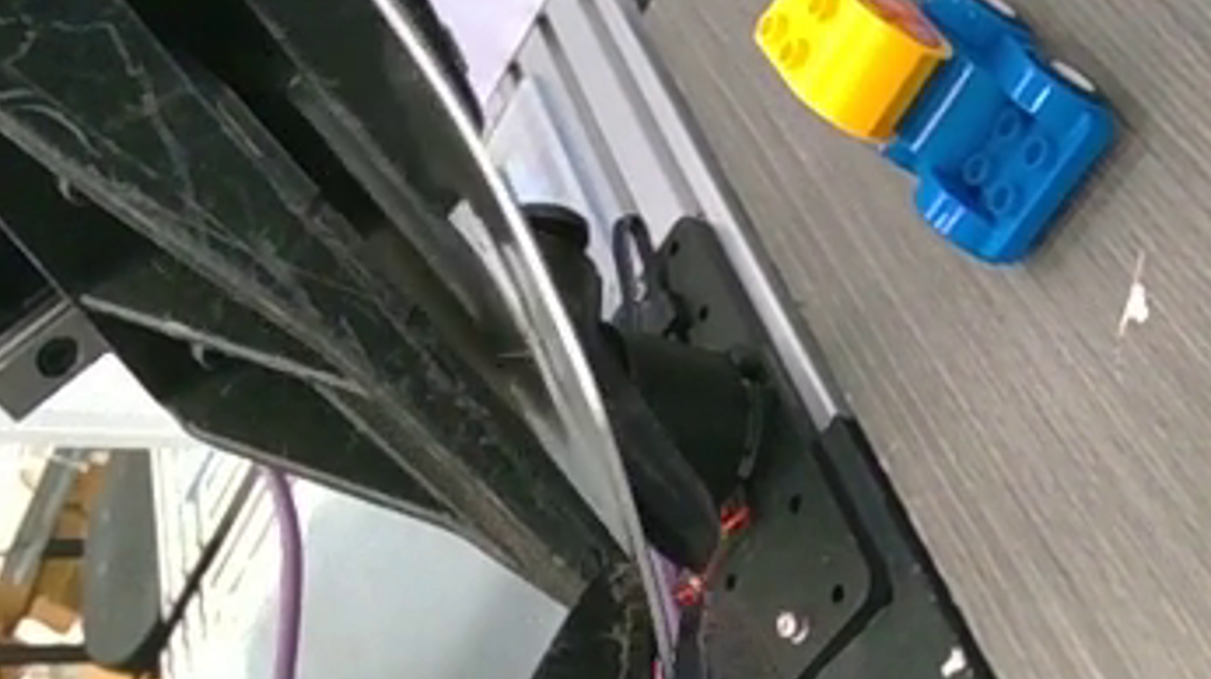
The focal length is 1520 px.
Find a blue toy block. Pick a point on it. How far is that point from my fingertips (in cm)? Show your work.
Where the fingertips would meet: at (670, 614), depth: about 14.9 cm
Blue toy block: at (1006, 124), depth: about 44.5 cm
Ahead = object depth - fingertip depth = 44.5 - 14.9 = 29.6 cm
Right of the fingertips: about 9.3 cm
Down from the fingertips: about -11.1 cm
Distance = sqrt(ahead^2 + right^2 + down^2) = sqrt(29.6^2 + 9.3^2 + (-11.1)^2) = 33.0 cm
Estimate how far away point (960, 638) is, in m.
0.451
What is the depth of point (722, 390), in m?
0.525
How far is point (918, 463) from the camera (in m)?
0.479
